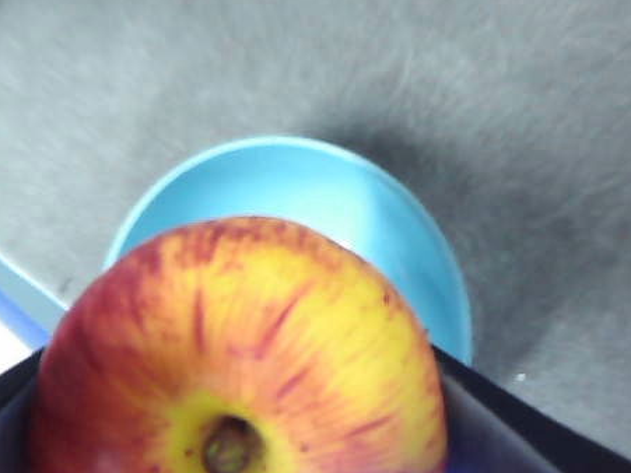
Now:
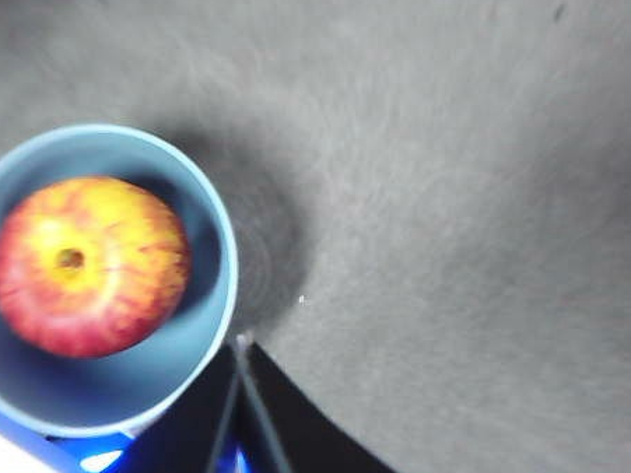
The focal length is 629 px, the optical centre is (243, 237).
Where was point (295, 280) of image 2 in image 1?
[516, 351]
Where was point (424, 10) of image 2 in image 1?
out of view
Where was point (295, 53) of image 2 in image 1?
[558, 51]
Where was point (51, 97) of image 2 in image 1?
[227, 74]
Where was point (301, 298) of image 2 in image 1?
[521, 376]
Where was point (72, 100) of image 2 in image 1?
[252, 81]
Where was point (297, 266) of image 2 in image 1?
[518, 333]
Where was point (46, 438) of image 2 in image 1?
hidden
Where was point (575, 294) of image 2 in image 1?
out of view
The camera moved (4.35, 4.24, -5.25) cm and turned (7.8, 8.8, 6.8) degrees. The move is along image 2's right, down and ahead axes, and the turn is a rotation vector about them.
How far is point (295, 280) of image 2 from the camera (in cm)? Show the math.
In image 1: (516, 351)
Lens distortion: small
With the camera's turn undone = (516, 351) rotated by (-7.8, -8.8, -6.8) degrees = (430, 406)
Parallax in x = 430 - 295 = 135 px
Pixels from centre = 430 - 243 = 187 px
Depth = (focal length * move right - pixels from centre * move ahead) / parallax = (629 * 4.35 - 187 * (-5.25)) / 135 = (2736.15 - (-981.75)) / 135 = 3717.9 / 135 = 27.5 cm
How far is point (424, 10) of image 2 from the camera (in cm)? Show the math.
In image 1: out of view, so can't triangulate
Depth by eye ~ 28.9 cm
